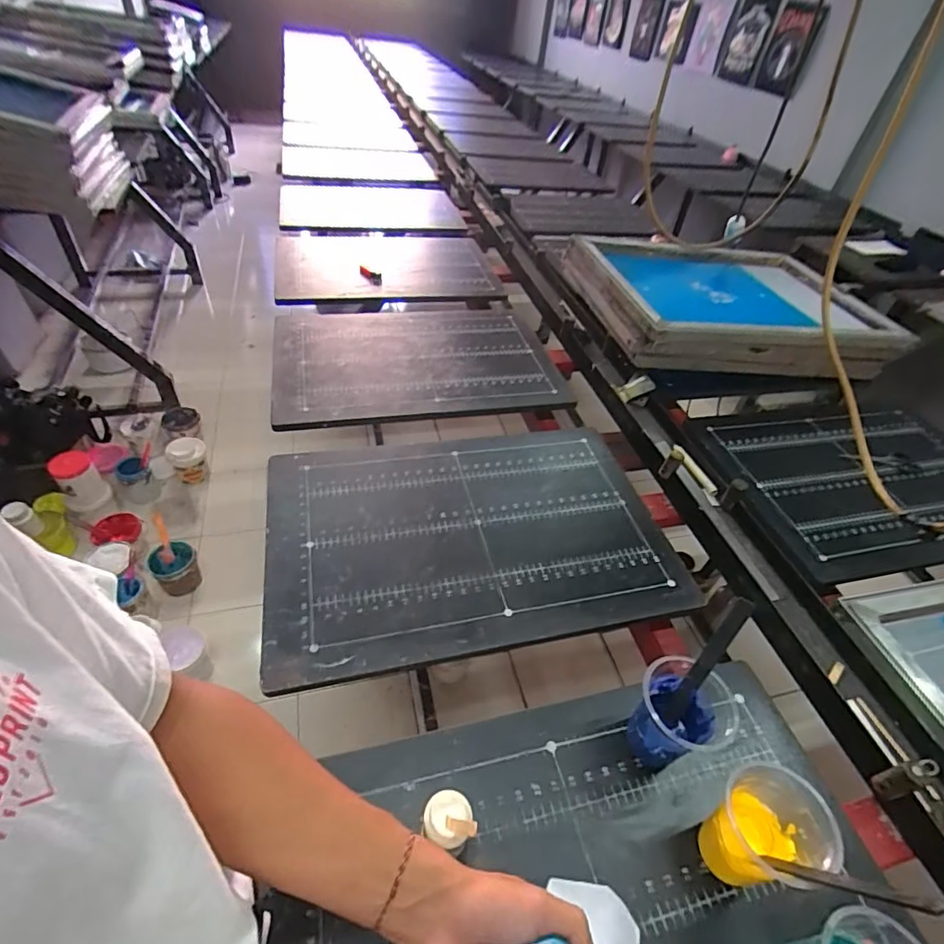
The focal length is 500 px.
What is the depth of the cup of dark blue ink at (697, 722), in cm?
53.5
